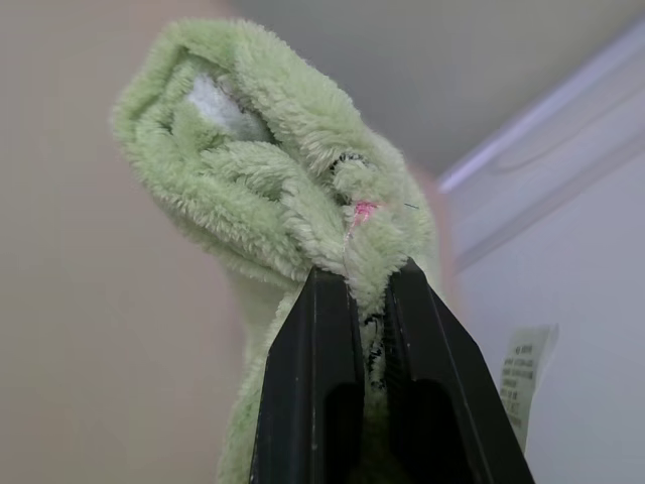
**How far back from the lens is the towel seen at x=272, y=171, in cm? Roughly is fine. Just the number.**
9

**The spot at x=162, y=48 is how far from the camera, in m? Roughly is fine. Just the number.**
0.09

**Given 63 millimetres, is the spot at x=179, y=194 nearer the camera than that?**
no

